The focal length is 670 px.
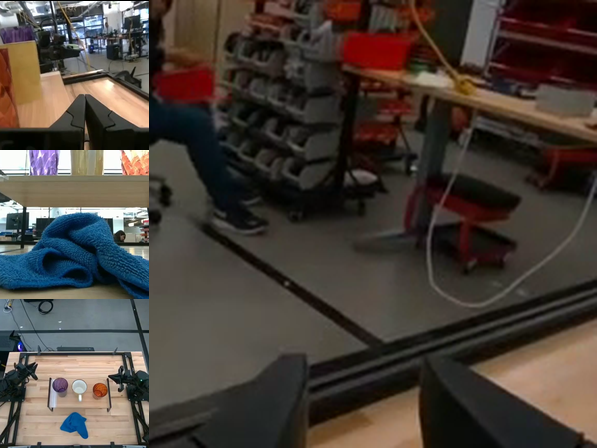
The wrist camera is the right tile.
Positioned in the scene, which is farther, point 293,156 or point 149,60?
point 293,156

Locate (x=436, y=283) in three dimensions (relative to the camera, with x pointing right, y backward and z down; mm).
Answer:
(281, -3100, 274)

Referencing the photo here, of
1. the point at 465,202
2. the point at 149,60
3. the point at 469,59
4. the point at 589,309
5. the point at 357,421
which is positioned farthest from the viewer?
the point at 469,59

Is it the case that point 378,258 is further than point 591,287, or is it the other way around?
point 378,258

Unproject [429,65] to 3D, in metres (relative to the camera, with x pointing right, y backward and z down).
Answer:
(0.267, -3.371, -0.766)

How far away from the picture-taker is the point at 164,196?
3.368 metres

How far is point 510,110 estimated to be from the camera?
8.586ft

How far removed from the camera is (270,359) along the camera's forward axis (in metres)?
2.170

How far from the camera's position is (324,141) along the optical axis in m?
3.630

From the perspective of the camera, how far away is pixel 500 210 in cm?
336.0

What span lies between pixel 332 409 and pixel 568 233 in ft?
12.572

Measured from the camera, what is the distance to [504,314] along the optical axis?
1.929 ft

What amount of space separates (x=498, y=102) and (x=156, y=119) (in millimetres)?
1507

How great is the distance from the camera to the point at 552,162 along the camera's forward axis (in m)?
4.933

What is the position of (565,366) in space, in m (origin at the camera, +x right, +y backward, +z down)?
(0.150, -0.536, 0.113)

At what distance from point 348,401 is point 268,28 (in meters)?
3.394

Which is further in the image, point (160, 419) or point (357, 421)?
point (357, 421)

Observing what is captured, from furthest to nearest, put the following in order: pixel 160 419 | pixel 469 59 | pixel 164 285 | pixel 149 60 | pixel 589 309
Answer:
pixel 469 59
pixel 149 60
pixel 164 285
pixel 589 309
pixel 160 419

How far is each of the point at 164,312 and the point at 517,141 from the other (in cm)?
368.6

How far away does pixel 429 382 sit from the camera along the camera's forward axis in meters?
0.103

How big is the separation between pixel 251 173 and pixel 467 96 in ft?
4.925

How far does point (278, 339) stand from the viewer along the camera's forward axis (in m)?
2.315

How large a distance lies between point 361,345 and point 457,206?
1.235 m
